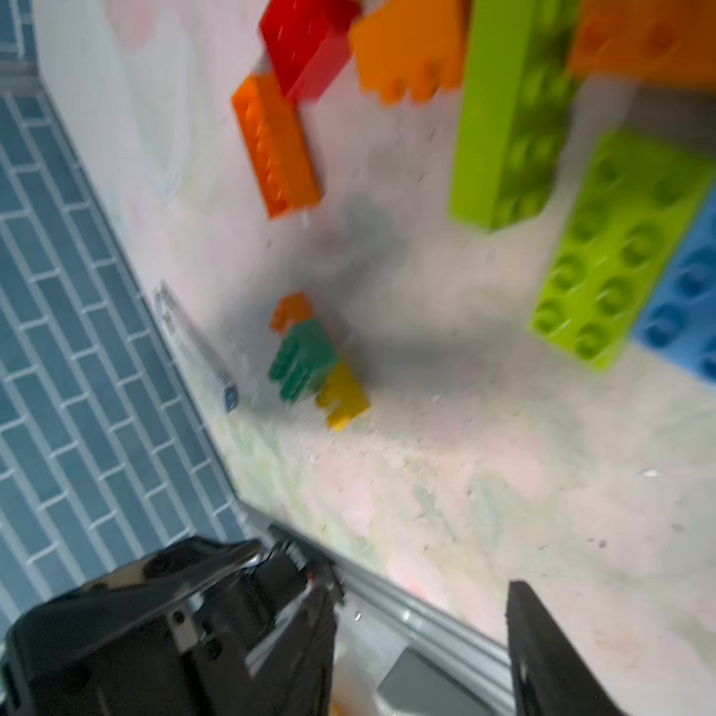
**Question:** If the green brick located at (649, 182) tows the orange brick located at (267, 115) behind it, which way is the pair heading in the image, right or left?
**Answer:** Right

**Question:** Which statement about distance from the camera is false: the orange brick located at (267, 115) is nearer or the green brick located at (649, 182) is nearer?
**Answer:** The orange brick is nearer

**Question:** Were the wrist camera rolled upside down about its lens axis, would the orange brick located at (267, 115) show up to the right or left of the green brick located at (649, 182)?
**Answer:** Right

